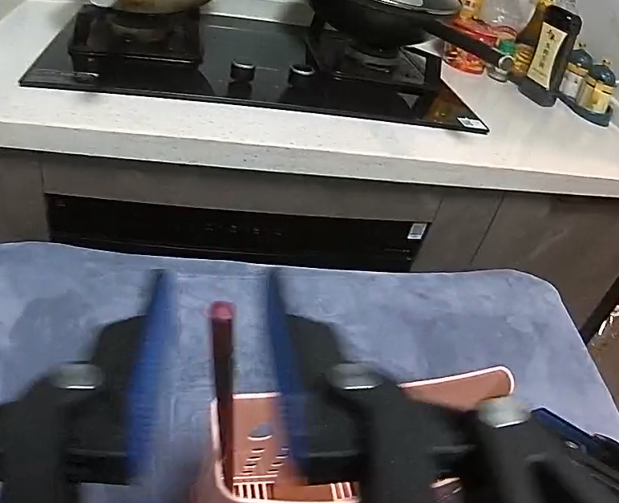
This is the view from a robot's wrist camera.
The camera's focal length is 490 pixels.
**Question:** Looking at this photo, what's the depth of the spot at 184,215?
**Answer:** That's 68.1 centimeters.

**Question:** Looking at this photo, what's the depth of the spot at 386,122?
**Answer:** That's 74.2 centimeters.

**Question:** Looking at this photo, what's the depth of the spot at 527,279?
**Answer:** That's 61.1 centimeters.

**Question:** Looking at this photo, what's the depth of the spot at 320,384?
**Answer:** That's 9.5 centimeters.

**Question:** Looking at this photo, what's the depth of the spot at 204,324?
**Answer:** That's 45.3 centimeters.

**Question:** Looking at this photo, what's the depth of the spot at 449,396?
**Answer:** That's 30.3 centimeters.

